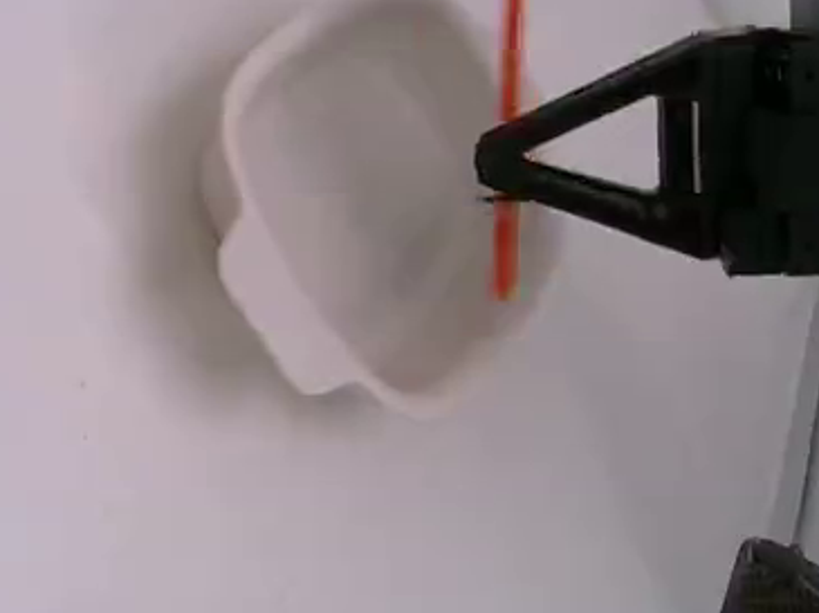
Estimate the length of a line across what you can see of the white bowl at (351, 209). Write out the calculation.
Real span ≈ 14.7 cm
Edge pixels: (295, 21), (448, 405)
Span in the image = √((448 − 295)² + (405 − 21)²) = 413 px
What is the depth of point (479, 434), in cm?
38.3
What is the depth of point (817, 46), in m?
0.23
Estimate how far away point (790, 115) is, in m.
0.23
